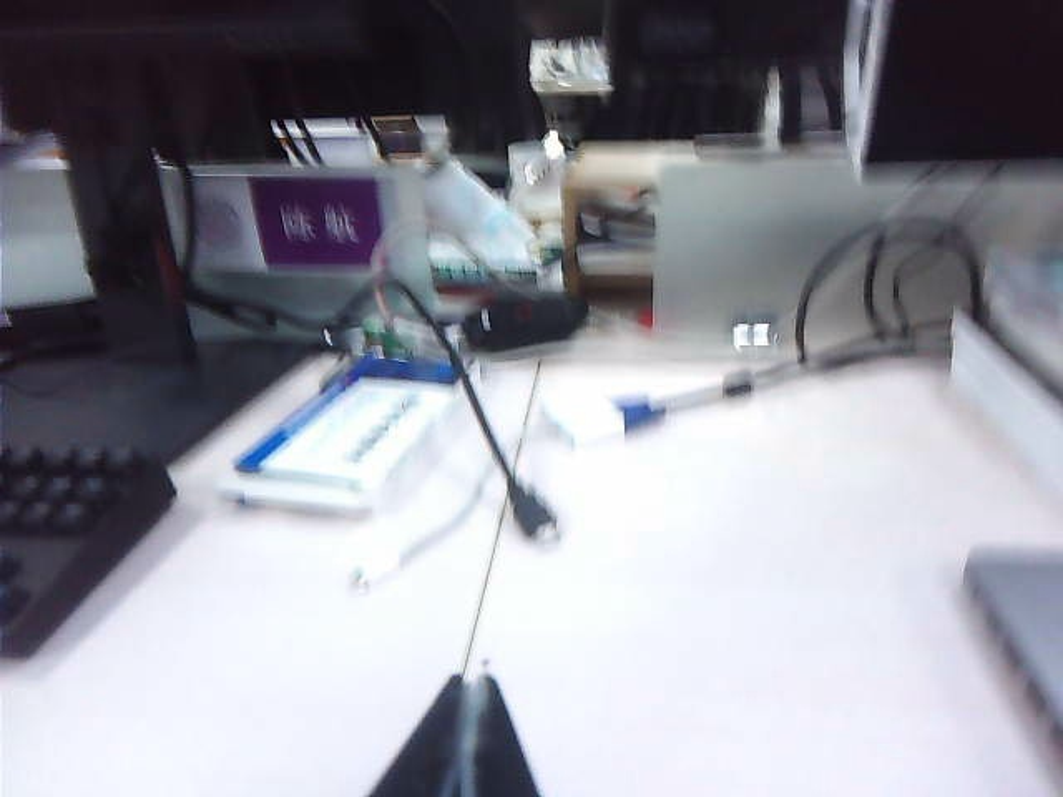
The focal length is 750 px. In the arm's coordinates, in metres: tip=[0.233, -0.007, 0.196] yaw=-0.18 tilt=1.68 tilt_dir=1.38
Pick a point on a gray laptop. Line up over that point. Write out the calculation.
Gray laptop: pixel (1027, 618)
Where the gripper would land: below the picture
Offset right in the picture ≈ 0.208 m
Offset up in the picture ≈ 0.193 m
Picture right, in the arm's axes = (cos(yaw), sin(yaw)) = (cos(-0.18), sin(-0.18)) = (0.984, -0.179)
Picture up, in the arm's axes = (-sin(yaw), cos(yaw)) = (0.179, 0.984)
Move = offset right · picture right + offset up · picture up = 0.208 · (0.984, -0.179) + 0.193 · (0.179, 0.984) = (0.239, 0.153) m
Goal = tip + move = (0.233, -0.007) + (0.239, 0.153) = (0.472, 0.146) m
Length of the move = √(0.239² + 0.153²) = 0.284 m
Lined up before moving (within 0.02 m)? 0.284 ≥ 0.02, so no
